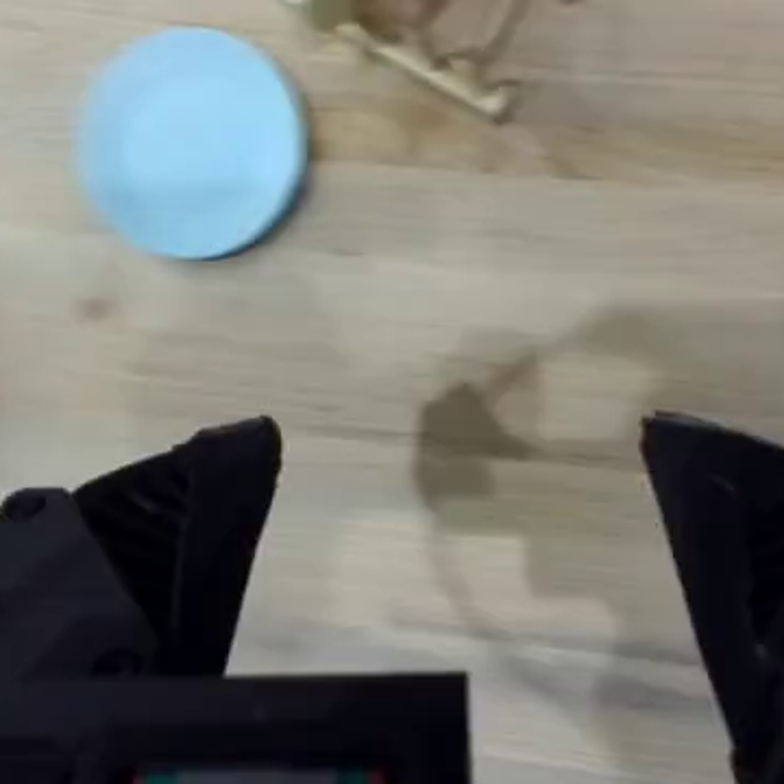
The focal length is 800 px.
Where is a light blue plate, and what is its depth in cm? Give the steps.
Position in the image: (192, 127)
Edge pixels: (79, 143), (305, 143)
Span in pixels = 305 - 79 = 226 px
Real span ≈ 11.7 cm
Depth = focal length · real span / span in pixels = 800 · 11.7 / 226 = 41.4 cm
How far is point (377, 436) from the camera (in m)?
0.392
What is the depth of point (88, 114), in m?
0.401
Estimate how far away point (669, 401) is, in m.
0.375
